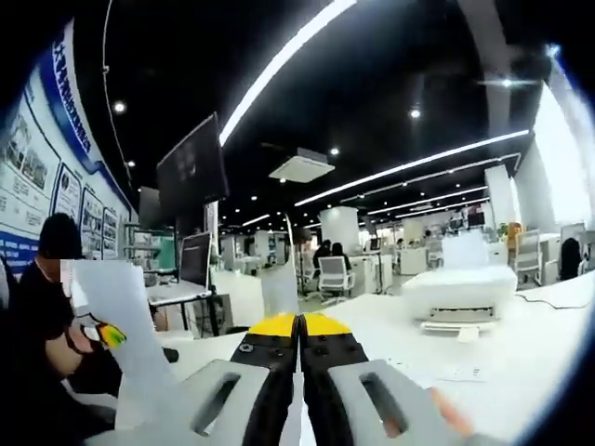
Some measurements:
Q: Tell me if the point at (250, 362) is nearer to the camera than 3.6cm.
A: nope
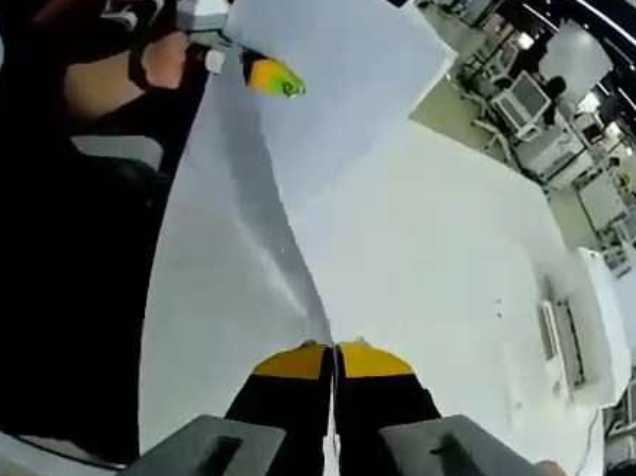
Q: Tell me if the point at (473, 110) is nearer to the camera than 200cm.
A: nope
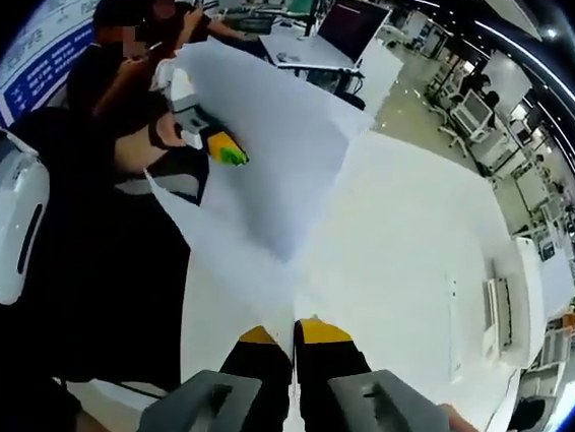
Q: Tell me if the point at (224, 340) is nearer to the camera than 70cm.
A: yep
